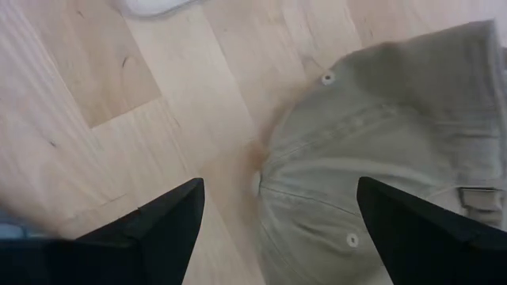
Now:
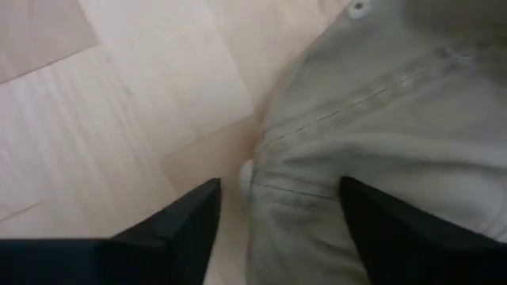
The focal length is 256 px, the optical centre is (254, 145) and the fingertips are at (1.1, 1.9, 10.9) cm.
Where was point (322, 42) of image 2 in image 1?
[304, 97]
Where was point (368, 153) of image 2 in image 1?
[331, 169]
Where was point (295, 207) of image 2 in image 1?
[287, 203]
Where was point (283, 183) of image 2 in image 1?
[279, 187]
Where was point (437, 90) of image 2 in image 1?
[377, 129]
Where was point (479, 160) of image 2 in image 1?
[398, 174]
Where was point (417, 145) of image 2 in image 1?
[362, 164]
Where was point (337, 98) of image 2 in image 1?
[315, 132]
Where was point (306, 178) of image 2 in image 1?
[294, 184]
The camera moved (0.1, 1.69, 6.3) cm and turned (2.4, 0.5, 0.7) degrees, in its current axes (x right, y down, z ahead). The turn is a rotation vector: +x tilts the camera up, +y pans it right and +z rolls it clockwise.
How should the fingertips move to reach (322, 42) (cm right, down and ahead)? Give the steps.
Match in image 1: (304, 97)
Lens distortion: small
Corrected for the turn = (304, 97) rotated by (-2.4, -0.5, -0.7) degrees = (301, 108)
Shift in y = 108 - 42 = 66 px
Pixels from centre = 108 - 145 = -37 px
Depth = (focal length × move down - pixels from centre × move ahead) / shift = (256 × 1.69 - (-37) × 6.3) / 66 = (432.64 - (-233.1)) / 66 = 665.74 / 66 = 10.1 cm
Right of the camera = (x - centre x) × depth / focal length = (322 - 254) × 10.1 / 256 = 2.7 cm
Down from the camera = (y - centre y) × depth / focal length = (42 - 145) × 10.1 / 256 = -4.1 cm
From the fingertips = (right, down, depth) - fingertips = (2.7, -4.1, 10.1) - (1.1, 1.9, 10.9) = (1.6, -6.0, -0.8) cm
If I closed now, would that point be between the fingertips? no
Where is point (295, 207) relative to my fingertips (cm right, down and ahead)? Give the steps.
Match in image 1: (287, 203)
Lens distortion: small
Corrected for the turn = (287, 203) rotated by (-2.4, -0.5, -0.7) degrees = (286, 214)
Shift in x = 286 - 295 = -9 px, too small to triangulate
Estimated depth ≈ 10.3 cm
Right of the camera = (x - centre x) × depth / focal length = (295 - 254) × 10.3 / 256 = 1.6 cm
Down from the camera = (y - centre y) × depth / focal length = (207 - 145) × 10.3 / 256 = 2.5 cm
From the fingertips = (right, down, depth) - fingertips = (1.6, 2.5, 10.3) - (1.1, 1.9, 10.9) = (0.5, 0.6, -0.6) cm
If I closed now, would that point be between the fingertips? yes
